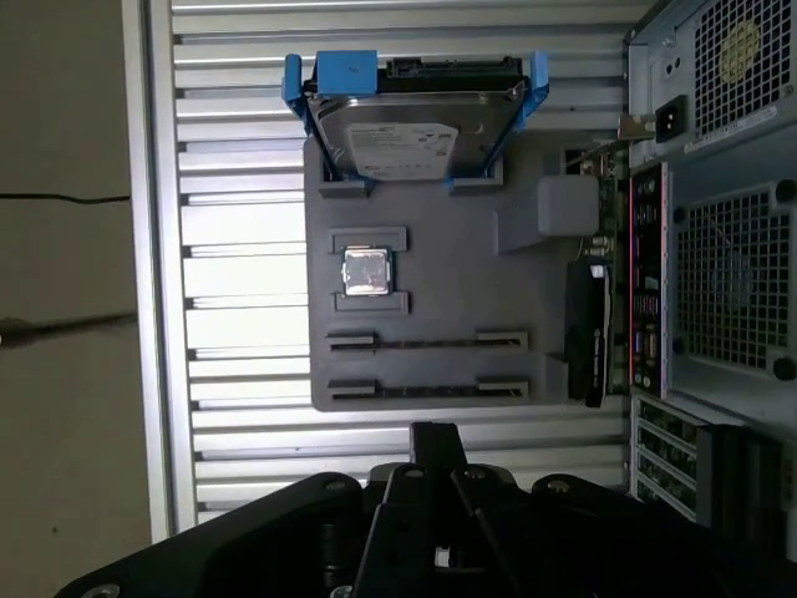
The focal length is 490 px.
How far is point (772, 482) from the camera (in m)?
0.225
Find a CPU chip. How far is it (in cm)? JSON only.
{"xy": [367, 269], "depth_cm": 35.4}
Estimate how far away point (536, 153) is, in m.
0.367
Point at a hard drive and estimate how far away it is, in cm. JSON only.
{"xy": [411, 138], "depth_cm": 26.6}
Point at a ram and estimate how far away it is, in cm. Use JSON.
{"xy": [430, 390], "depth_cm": 36.9}
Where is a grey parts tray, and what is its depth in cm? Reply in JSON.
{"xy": [536, 267], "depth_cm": 36.7}
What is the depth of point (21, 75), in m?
1.140
